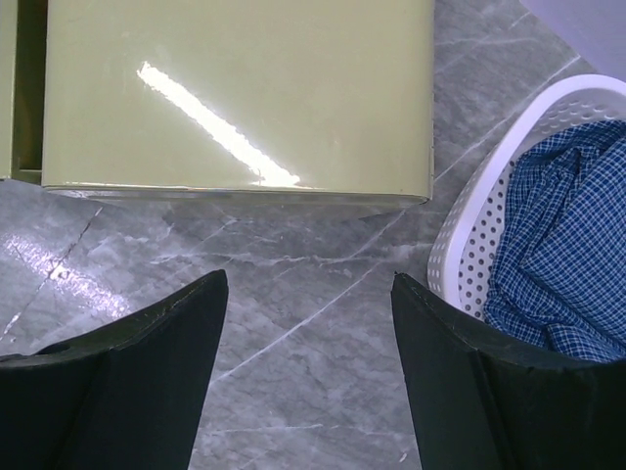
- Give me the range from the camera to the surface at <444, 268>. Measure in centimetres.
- About 26.3 cm.
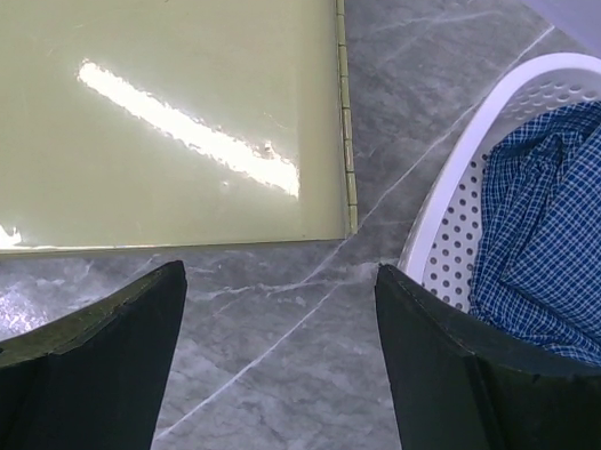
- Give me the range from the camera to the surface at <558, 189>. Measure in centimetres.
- About 31.3 cm.
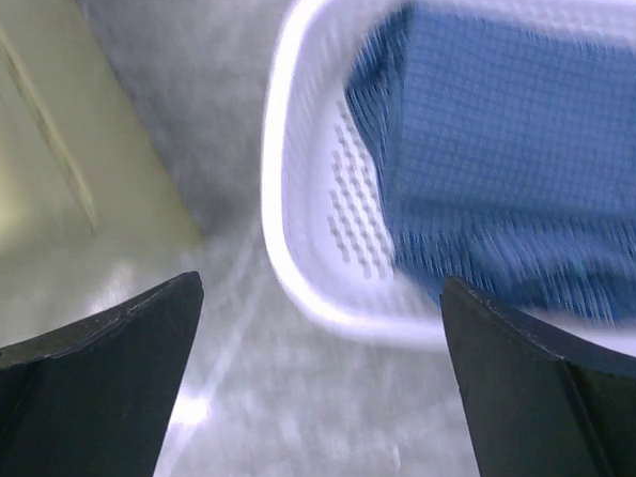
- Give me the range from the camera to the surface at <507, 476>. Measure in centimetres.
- About 9.2 cm.
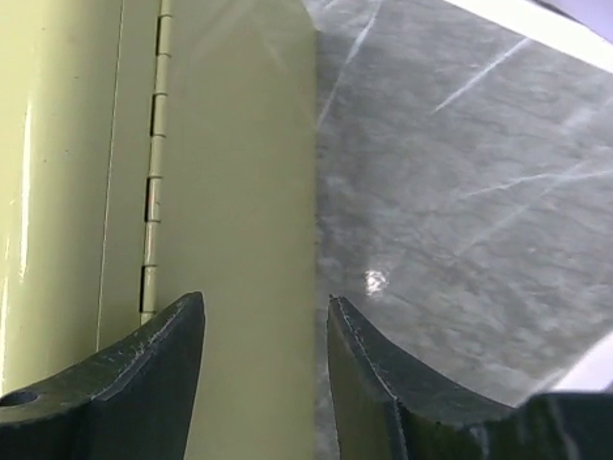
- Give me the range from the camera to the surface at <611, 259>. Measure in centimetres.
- About 26.3 cm.
